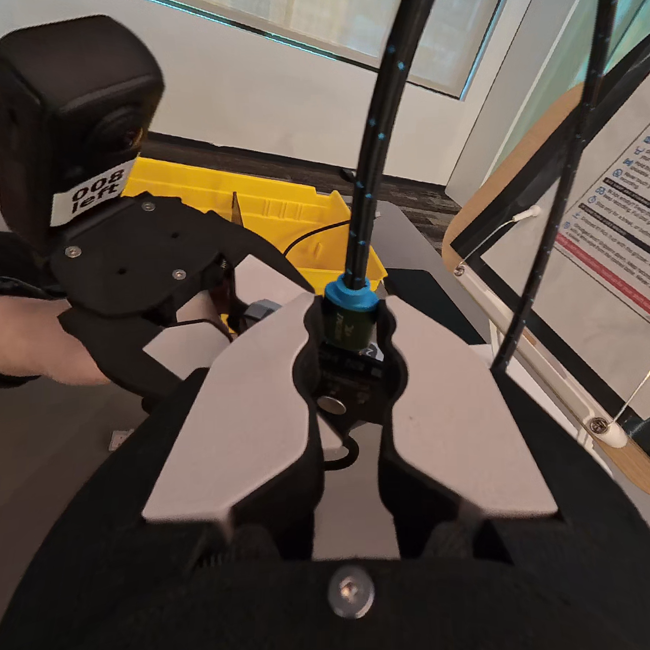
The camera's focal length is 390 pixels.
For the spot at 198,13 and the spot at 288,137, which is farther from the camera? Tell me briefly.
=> the spot at 288,137
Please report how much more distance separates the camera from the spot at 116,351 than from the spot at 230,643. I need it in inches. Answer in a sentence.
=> I'd say 4.6 inches.
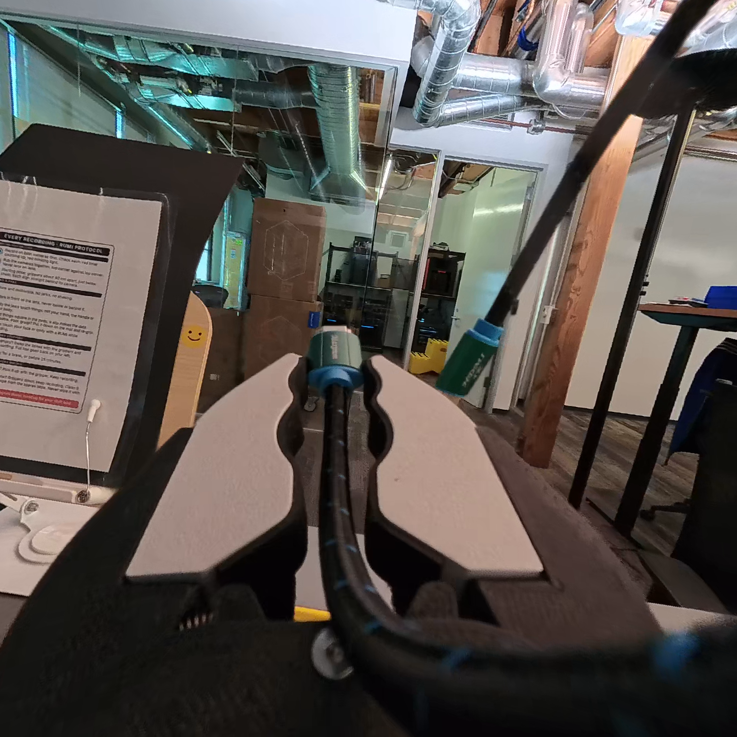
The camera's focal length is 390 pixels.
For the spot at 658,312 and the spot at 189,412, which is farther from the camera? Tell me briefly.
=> the spot at 658,312
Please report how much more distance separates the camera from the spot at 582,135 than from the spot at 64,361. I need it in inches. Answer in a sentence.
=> I'd say 135.0 inches.
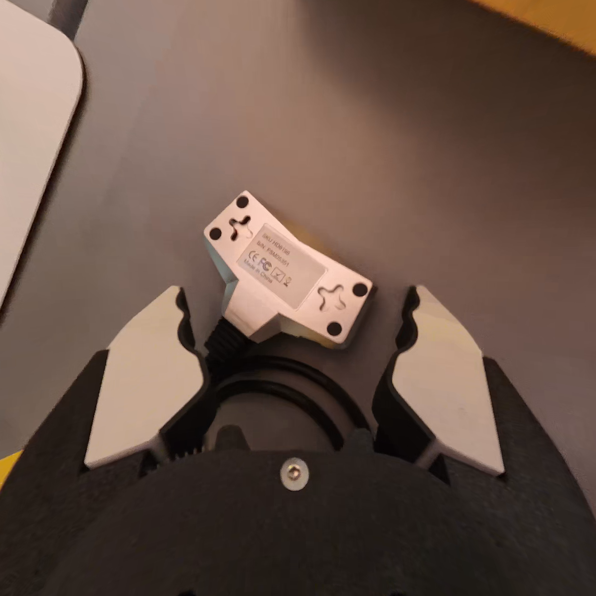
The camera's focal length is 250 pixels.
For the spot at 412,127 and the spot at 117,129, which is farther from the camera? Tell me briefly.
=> the spot at 117,129
